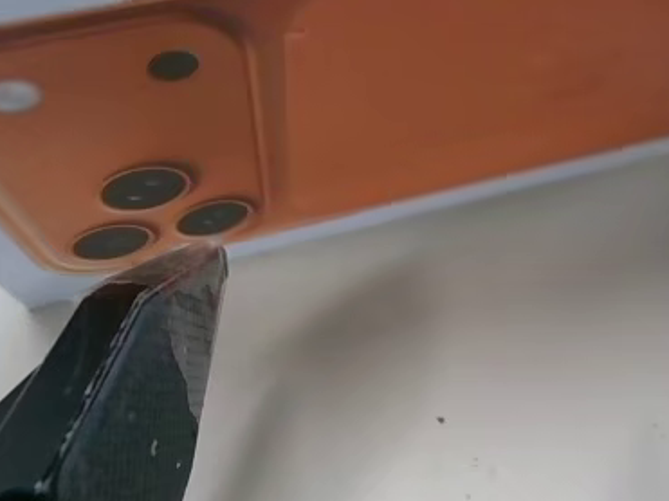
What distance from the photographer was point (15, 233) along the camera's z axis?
0.391 ft

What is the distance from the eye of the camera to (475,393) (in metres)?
0.15

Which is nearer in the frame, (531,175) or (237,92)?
(237,92)

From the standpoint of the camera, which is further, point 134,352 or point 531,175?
point 531,175

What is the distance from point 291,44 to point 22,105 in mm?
35

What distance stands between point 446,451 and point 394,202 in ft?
0.17

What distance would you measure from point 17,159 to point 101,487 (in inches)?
2.12

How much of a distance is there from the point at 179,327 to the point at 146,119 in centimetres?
3.3

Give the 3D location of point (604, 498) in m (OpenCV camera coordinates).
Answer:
(0.057, 0.052, 0.148)

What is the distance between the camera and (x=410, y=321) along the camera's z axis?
0.16 metres

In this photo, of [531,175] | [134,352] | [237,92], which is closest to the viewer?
[134,352]

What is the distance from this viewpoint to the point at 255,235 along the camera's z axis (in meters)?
0.14

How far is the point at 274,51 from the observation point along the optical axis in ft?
0.31

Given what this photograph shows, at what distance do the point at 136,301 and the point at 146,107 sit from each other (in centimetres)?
3.4

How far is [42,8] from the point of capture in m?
0.08

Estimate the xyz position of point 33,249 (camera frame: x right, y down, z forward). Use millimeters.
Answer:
(-51, 0, 125)

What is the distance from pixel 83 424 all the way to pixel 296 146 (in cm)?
6.3

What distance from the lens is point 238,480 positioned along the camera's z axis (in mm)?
143

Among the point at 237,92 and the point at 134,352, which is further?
the point at 237,92

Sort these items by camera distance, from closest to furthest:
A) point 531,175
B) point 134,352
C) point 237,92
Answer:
1. point 134,352
2. point 237,92
3. point 531,175

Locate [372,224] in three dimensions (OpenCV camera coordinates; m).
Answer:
(0.009, -0.006, 0.164)

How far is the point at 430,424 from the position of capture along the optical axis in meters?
0.15

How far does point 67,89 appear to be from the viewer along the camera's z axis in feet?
0.30
